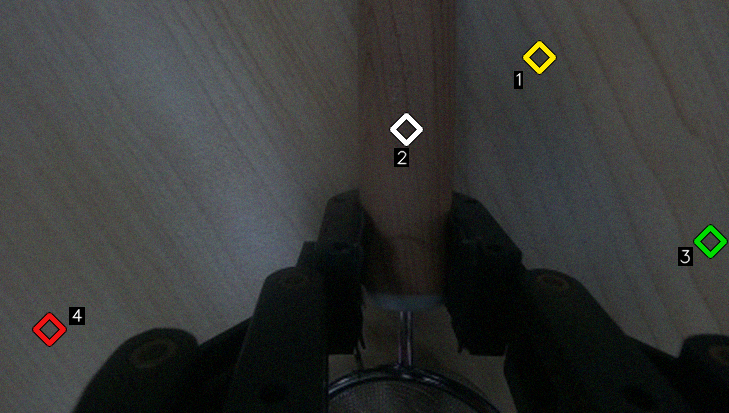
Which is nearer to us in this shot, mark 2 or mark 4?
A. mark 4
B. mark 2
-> B
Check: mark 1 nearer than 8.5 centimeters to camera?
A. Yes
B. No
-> B
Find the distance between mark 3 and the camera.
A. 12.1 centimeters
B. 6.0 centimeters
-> A
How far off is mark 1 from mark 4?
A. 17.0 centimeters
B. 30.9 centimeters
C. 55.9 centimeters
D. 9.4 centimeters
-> A
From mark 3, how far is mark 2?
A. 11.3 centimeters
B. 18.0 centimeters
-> A
